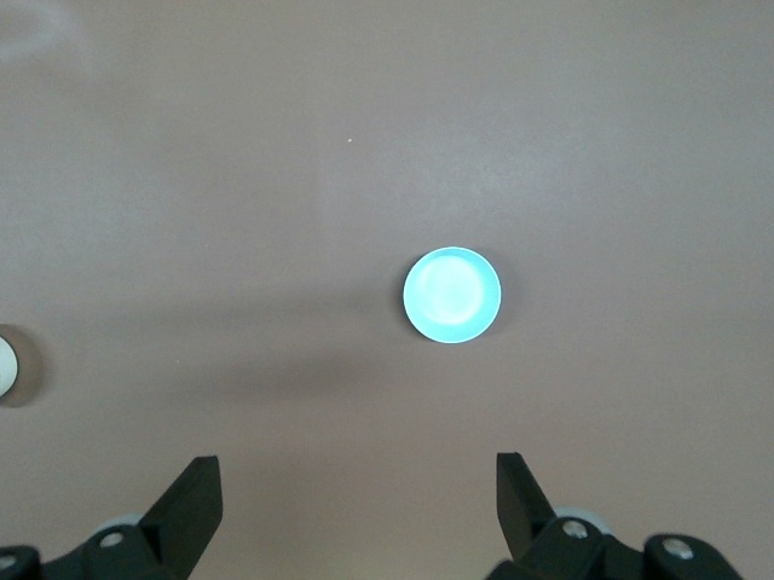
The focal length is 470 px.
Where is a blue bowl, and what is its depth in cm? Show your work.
Position in the image: (452, 293)
Edges: (404, 294), (501, 294)
Span in pixels = 501 - 404 = 97 px
True span ~ 12.1 cm
Depth = focal length * true span / span in pixels = 470 * 12.1 / 97 = 58.6 cm
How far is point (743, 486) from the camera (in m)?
0.644
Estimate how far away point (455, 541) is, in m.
0.668
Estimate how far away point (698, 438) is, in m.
0.636
